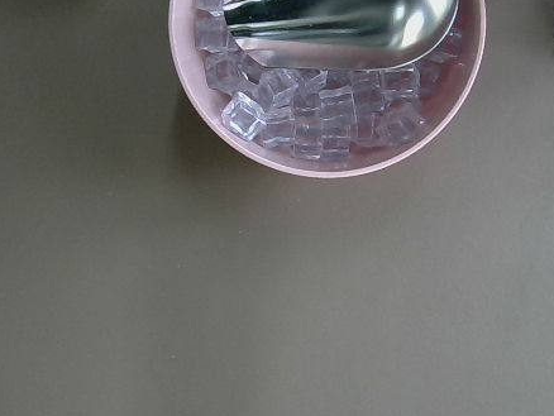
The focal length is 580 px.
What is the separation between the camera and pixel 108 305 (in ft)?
1.51

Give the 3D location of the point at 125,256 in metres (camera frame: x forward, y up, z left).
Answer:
(0.459, -0.037, 0.115)

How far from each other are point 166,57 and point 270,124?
0.393 feet

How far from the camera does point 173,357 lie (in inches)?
17.91

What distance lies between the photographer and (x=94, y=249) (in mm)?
461

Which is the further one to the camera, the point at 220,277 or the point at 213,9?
the point at 220,277

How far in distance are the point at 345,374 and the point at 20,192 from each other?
0.938ft

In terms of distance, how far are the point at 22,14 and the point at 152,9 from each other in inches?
4.01

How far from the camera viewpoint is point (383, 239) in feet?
1.47

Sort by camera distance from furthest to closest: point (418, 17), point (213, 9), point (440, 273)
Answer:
point (440, 273) > point (213, 9) > point (418, 17)

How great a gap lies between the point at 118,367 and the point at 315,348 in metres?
0.15

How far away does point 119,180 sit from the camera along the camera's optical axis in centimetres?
46.2

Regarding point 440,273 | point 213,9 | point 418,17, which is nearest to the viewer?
point 418,17

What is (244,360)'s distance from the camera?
45.1 cm

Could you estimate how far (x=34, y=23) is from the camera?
470mm

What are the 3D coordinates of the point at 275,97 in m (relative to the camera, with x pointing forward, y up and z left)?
(0.396, 0.075, 0.001)

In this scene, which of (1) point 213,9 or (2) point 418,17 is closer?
(2) point 418,17

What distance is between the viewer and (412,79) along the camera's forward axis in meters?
0.39

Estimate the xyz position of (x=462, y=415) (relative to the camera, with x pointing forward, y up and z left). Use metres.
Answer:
(0.440, -0.158, -0.141)

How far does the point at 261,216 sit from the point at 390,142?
0.12m

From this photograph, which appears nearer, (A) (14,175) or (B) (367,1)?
(B) (367,1)

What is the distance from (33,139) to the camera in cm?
46.7

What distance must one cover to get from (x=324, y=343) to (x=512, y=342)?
0.14 meters
